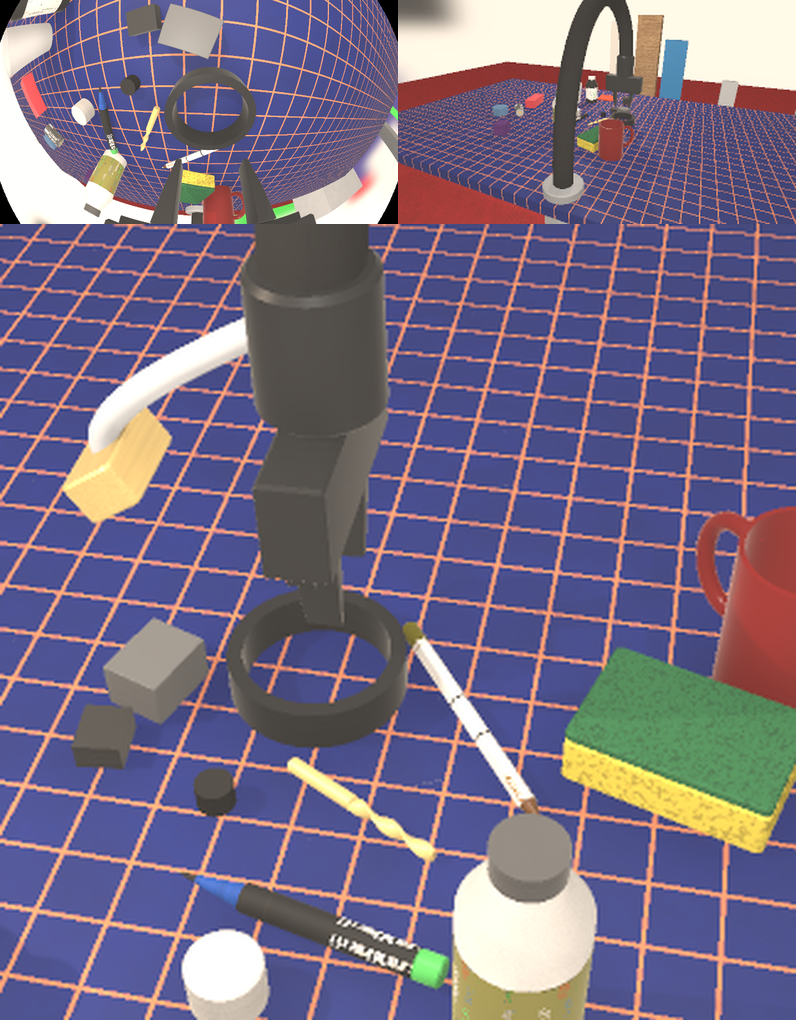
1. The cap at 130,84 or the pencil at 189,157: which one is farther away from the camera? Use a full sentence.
When the cap at 130,84 and the pencil at 189,157 are compared by camera distance, the farther is the pencil.
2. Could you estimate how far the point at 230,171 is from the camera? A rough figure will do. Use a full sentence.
In camera coordinates, the point at 230,171 has a depth of 22cm.
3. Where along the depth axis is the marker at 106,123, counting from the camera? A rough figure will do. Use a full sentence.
Looking through the camera, the marker at 106,123 is about 15cm away.
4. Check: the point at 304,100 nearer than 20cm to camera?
yes
